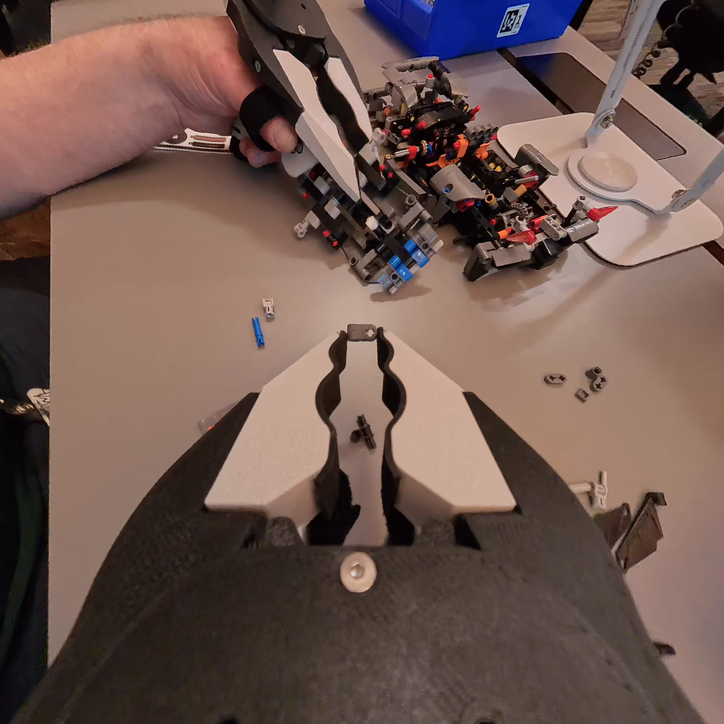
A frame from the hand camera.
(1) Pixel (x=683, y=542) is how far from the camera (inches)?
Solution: 7.6
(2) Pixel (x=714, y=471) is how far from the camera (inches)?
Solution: 8.4
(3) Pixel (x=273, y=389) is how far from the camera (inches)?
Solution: 3.7
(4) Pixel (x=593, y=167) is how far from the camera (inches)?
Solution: 13.1
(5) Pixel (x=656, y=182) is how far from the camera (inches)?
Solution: 13.4
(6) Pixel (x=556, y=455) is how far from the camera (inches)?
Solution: 8.3
